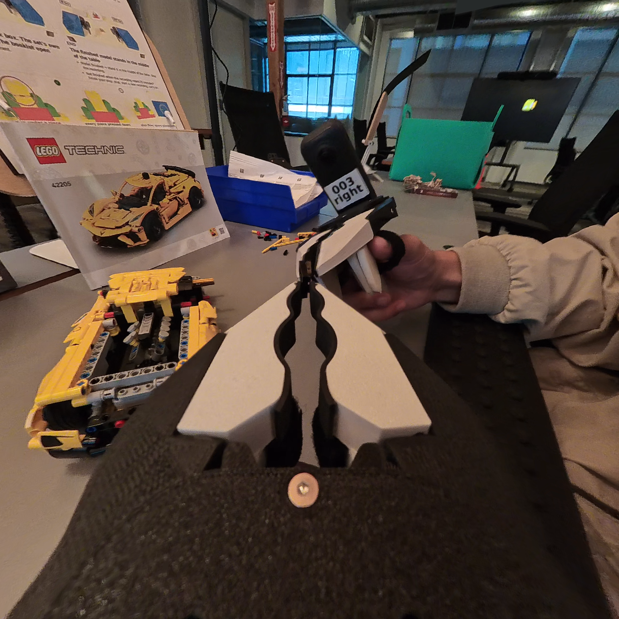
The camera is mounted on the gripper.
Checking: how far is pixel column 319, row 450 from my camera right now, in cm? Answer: The camera is 19.7 centimeters from pixel column 319, row 450.
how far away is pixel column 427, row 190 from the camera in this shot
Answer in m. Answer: Close to 1.069 meters.
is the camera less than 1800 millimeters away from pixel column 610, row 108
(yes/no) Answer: no
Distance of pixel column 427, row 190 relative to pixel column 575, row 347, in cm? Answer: Looks like 95.1 centimeters.
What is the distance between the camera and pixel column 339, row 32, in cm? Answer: I'd say 486.5 centimeters.
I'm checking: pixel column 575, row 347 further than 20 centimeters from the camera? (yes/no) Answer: yes
